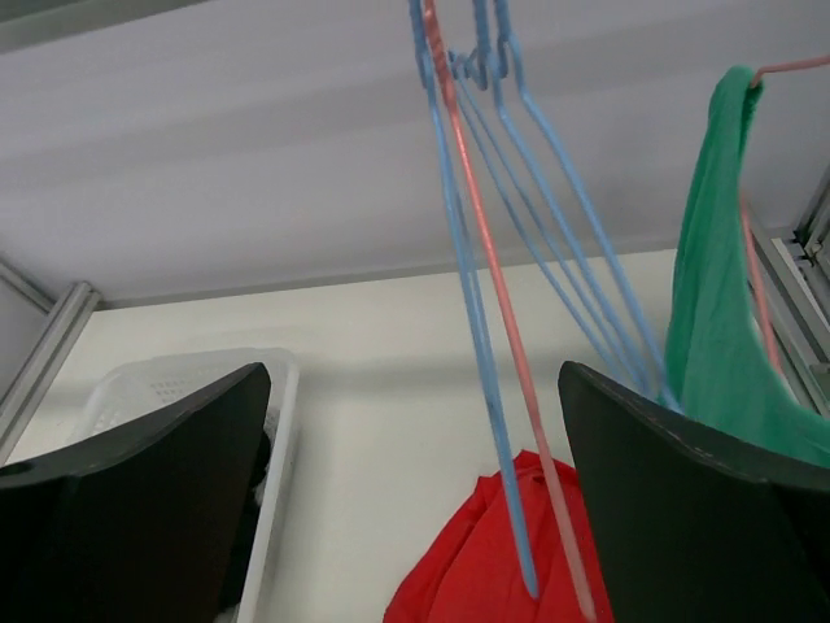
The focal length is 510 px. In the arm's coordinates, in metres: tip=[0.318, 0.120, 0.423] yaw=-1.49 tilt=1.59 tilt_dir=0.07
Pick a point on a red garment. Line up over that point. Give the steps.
Red garment: pixel (464, 580)
Going straight down, the gripper lands at: (512, 609)
Offset right in the picture ≈ -0.038 m
Offset up in the picture ≈ 0.026 m
Picture right, in the arm's axes = (cos(yaw), sin(yaw)) = (cos(-1.49), sin(-1.49)) = (0.081, -0.997)
Picture up, in the arm's axes = (-sin(yaw), cos(yaw)) = (0.997, 0.081)
Move = offset right × picture right + offset up × picture up = -0.038 × (0.081, -0.997) + 0.026 × (0.997, 0.081) = (0.023, 0.040) m
Target = tip + move = (0.318, 0.120) + (0.023, 0.040) = (0.341, 0.160) m
Length of the move = √(0.023² + 0.040²) = 0.046 m
Already lined up (within 0.02 m)? 0.046 ≥ 0.02, so no
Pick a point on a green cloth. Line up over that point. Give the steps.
Green cloth: pixel (724, 382)
Going straight down, the gripper lands at: (512, 609)
Offset right in the picture ≈ 0.146 m
Offset up in the picture ≈ 0.075 m
Picture right, in the arm's axes = (cos(yaw), sin(yaw)) = (cos(-1.49), sin(-1.49)) = (0.081, -0.997)
Picture up, in the arm's axes = (-sin(yaw), cos(yaw)) = (0.997, 0.081)
Move = offset right × picture right + offset up × picture up = 0.146 × (0.081, -0.997) + 0.075 × (0.997, 0.081) = (0.087, -0.139) m
Target = tip + move = (0.318, 0.120) + (0.087, -0.139) = (0.405, -0.019) m
Length of the move = √(0.087² + (-0.139)²) = 0.164 m
Already lined up (within 0.02 m)? 0.164 ≥ 0.02, so no
